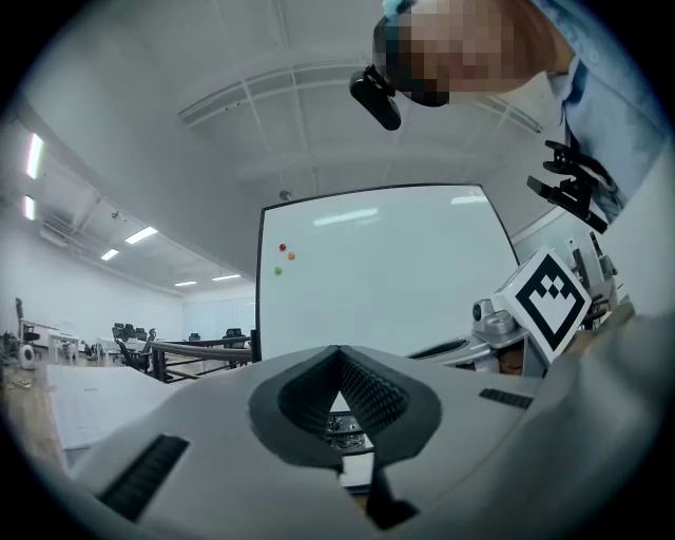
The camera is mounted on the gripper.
Is the camera closer to point (x=436, y=303) than to point (x=314, y=252)? (Y/N)
Y
I'm trying to figure out if point (x=446, y=174) or point (x=300, y=329) is closer to the camera. Which?
point (x=300, y=329)
Tell me the distance from the camera to point (x=432, y=306). [metres]
0.505 metres
At what distance from the camera does point (x=479, y=234) appear? [metres]
0.561 metres
Give the depth of point (x=310, y=287) relative to the camera. [metres]
0.576 metres
So how far is point (x=446, y=174) from point (x=300, y=329)? [metres]
3.713 metres
